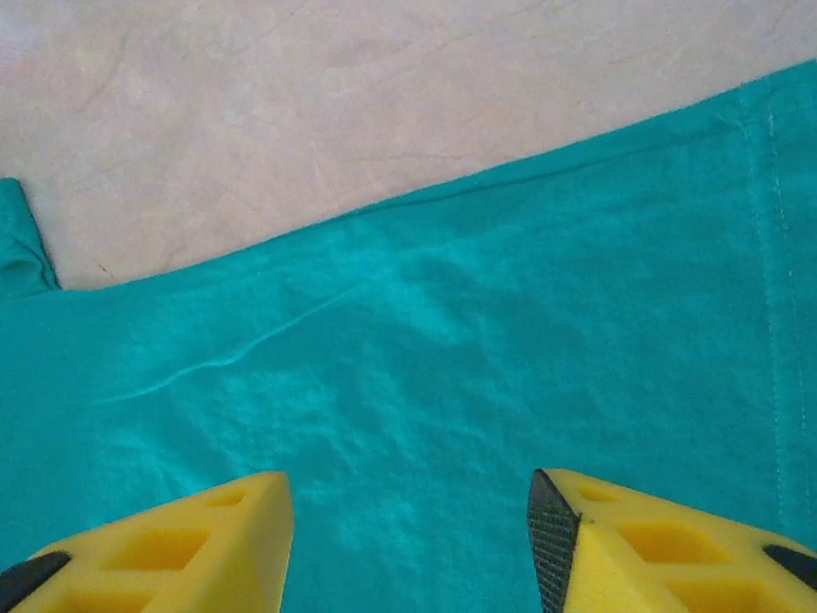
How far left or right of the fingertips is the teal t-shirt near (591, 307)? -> 2.4 inches to the right
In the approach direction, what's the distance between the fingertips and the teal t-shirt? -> 3.3 inches
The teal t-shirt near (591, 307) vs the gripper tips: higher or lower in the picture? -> higher
